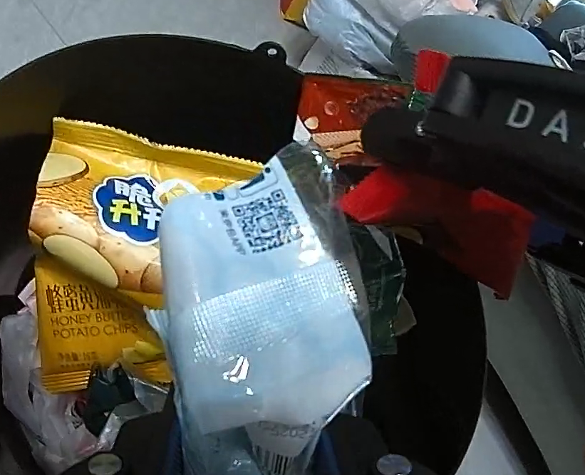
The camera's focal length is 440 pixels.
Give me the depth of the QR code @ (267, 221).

About 101 mm.

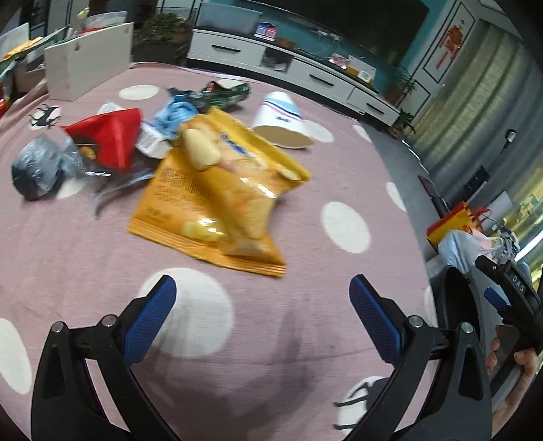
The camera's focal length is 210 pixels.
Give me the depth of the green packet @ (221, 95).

About 259 mm.

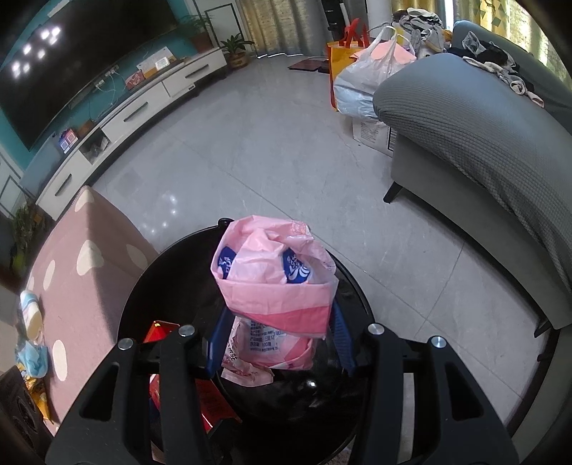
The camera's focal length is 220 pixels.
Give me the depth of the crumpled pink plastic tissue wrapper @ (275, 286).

About 87 mm.

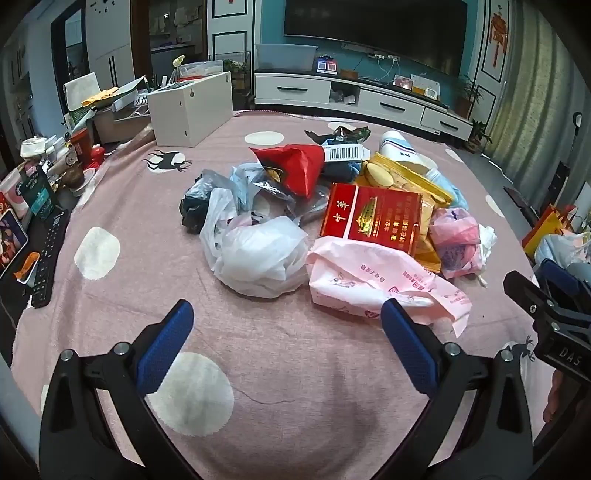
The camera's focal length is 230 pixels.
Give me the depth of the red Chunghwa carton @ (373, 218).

About 193 mm.

